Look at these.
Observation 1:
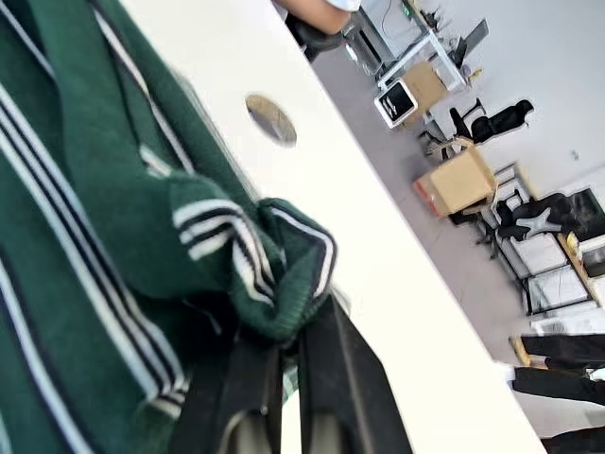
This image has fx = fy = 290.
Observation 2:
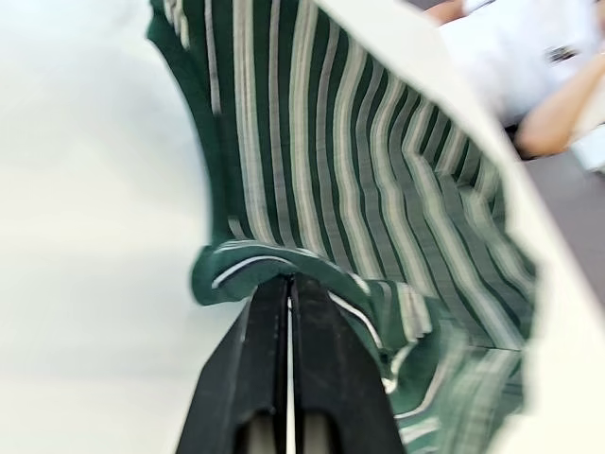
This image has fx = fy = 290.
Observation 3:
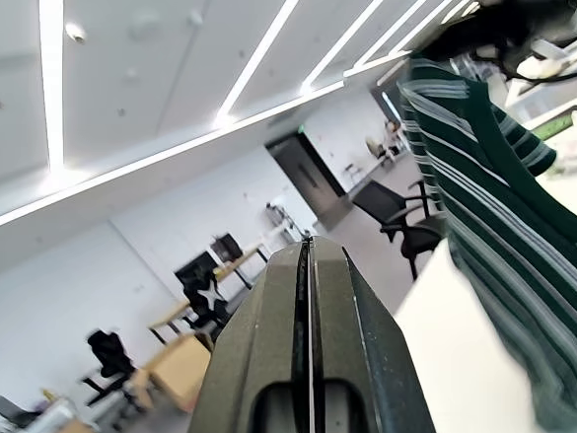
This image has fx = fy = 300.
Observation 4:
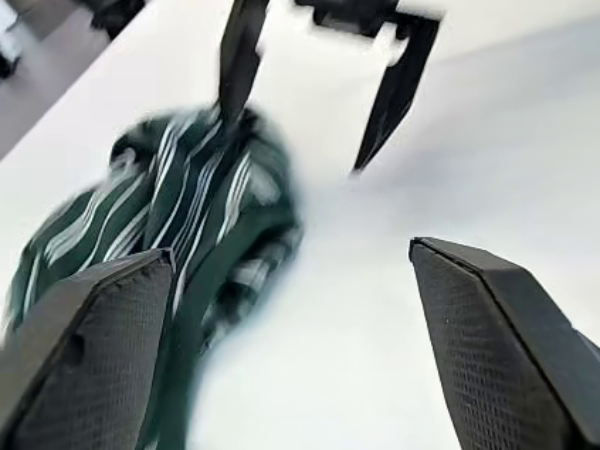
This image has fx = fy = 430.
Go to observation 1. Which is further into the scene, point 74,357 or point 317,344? point 74,357
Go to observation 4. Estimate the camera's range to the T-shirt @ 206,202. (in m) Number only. 0.282
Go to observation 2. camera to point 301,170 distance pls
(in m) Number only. 0.221
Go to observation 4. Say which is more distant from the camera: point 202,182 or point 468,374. point 202,182
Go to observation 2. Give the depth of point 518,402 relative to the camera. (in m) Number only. 0.216
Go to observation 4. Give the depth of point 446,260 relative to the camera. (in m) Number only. 0.085
